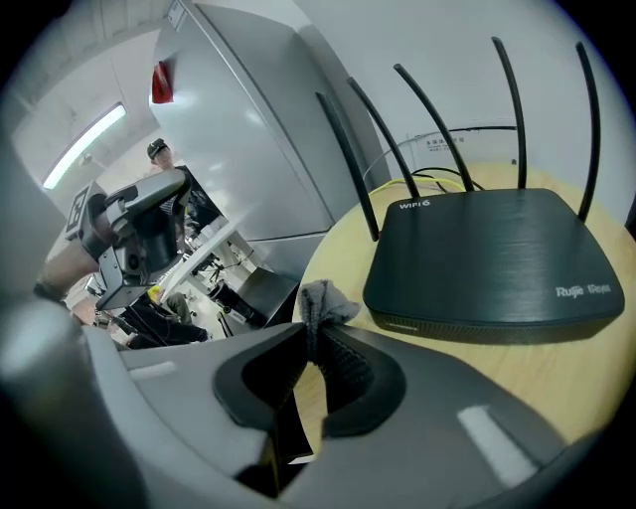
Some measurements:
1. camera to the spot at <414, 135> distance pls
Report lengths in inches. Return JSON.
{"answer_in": 11.8}
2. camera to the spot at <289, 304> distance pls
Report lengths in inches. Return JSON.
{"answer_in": 21.5}
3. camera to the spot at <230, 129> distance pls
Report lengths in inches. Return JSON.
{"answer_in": 10.1}
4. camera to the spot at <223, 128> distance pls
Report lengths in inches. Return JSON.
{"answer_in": 10.2}
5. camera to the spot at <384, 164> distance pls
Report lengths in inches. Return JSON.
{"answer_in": 22.0}
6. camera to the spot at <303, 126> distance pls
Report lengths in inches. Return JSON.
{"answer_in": 12.2}
